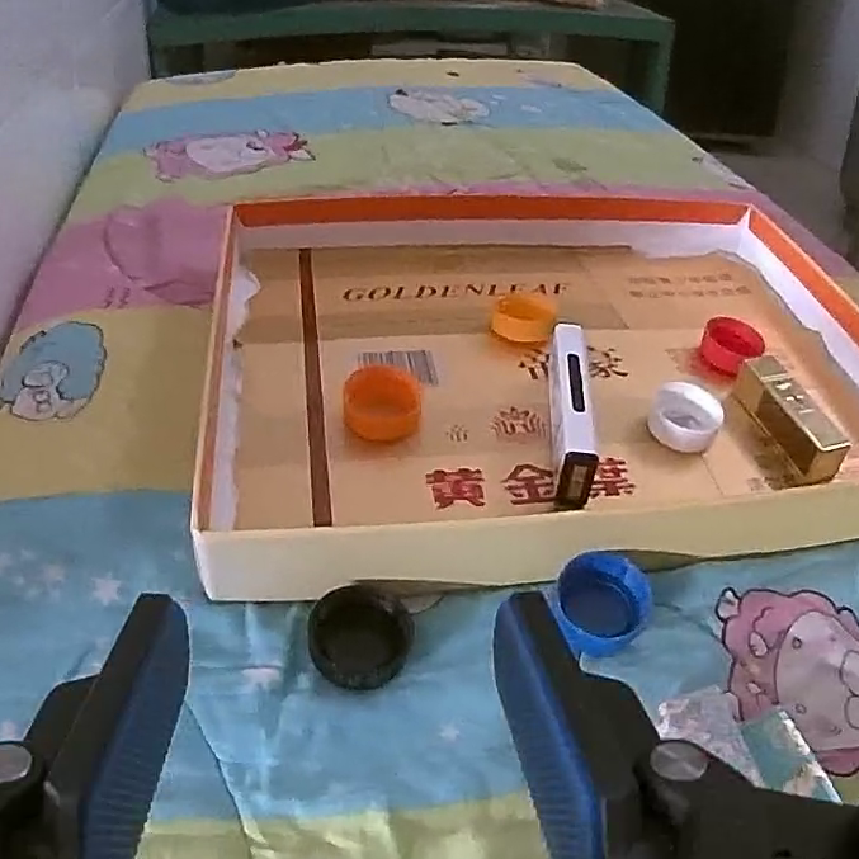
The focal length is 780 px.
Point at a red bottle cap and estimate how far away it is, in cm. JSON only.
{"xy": [727, 343], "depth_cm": 33.6}
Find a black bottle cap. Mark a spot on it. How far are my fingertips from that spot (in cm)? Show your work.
Where the fingertips would meet: at (345, 611), depth ≈ 13.1 cm
Black bottle cap: at (359, 637), depth ≈ 21.9 cm
Ahead = object depth − fingertip depth = 21.9 − 13.1 = 8.8 cm
Right of the fingertips ≈ 0.4 cm
Down from the fingertips ≈ 3.1 cm
Straight-line distance = √(ahead² + right² + down²) = √(8.8² + 0.4² + 3.1²) = 9.3 cm
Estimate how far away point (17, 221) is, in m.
0.418
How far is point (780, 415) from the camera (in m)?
0.283
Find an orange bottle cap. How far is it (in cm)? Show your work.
Pixel: (382, 402)
Opposite edges: (341, 403), (423, 403)
Span in the image = 423 − 341 = 82 px
Actual span ≈ 3.1 cm
Depth = focal length × actual span / span in the image = 780 × 3.1 / 82 = 29.5 cm
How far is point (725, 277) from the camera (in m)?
0.395
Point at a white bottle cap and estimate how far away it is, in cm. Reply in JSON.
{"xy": [683, 415], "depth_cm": 29.9}
